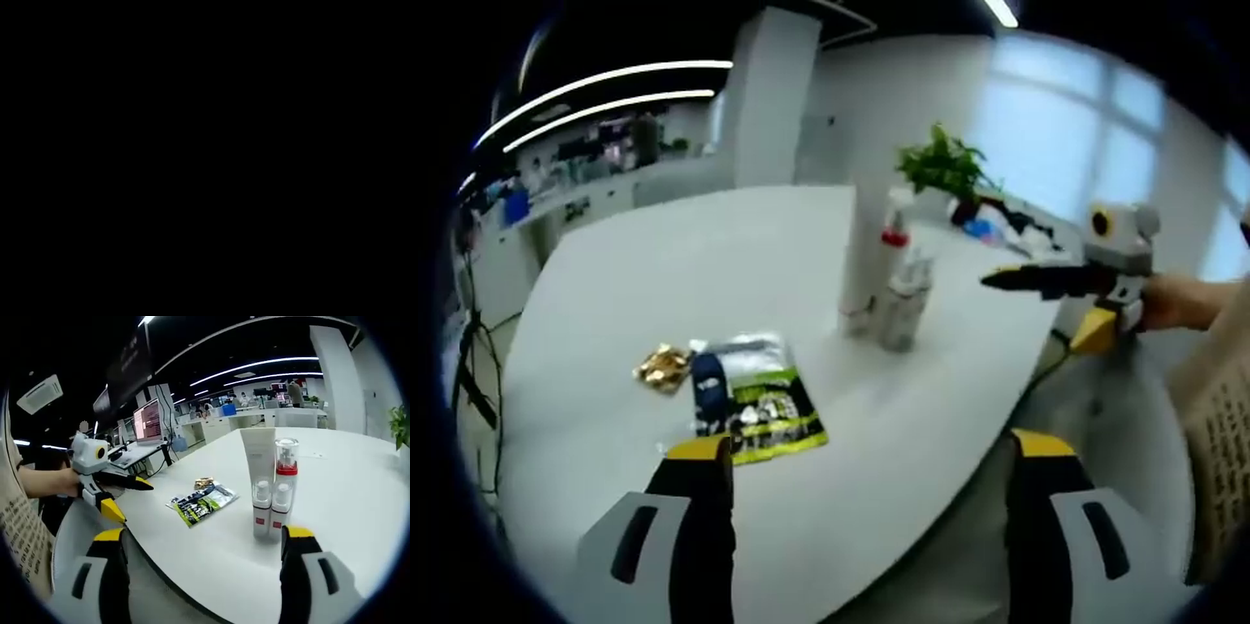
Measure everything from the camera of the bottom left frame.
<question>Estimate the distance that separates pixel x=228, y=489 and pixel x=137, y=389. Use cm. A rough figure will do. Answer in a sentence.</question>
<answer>Pixel x=137, y=389 lies at a distance from pixel x=228, y=489 of about 57 centimetres.</answer>
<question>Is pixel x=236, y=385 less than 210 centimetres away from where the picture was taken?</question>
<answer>No</answer>
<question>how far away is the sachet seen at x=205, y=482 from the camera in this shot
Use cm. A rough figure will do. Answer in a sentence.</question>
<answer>In this image, the depth of the sachet seen at x=205, y=482 is roughly 46 centimetres.</answer>
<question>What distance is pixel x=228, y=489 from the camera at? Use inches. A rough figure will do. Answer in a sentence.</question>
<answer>Relative to the camera, pixel x=228, y=489 sits at a depth of 15 inches.</answer>
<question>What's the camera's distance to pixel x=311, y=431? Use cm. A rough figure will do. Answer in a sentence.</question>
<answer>In this image, the depth of pixel x=311, y=431 is roughly 68 centimetres.</answer>
